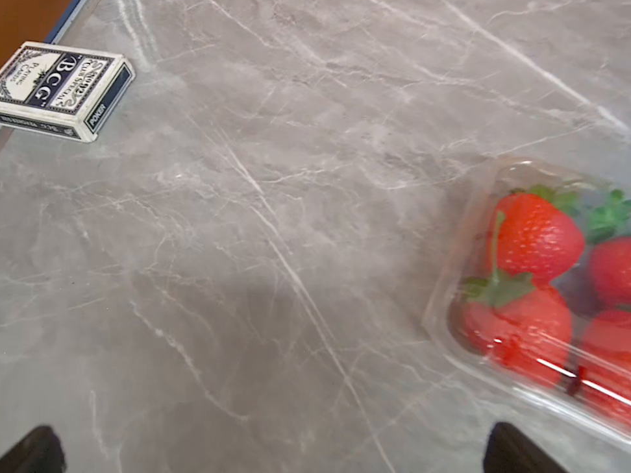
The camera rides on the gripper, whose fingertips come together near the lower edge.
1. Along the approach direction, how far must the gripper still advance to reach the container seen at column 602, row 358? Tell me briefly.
2.1 inches more.
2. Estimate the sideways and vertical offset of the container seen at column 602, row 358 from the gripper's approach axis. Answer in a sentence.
It's 4.6 inches right and 1.2 inches down in the gripper's frame.
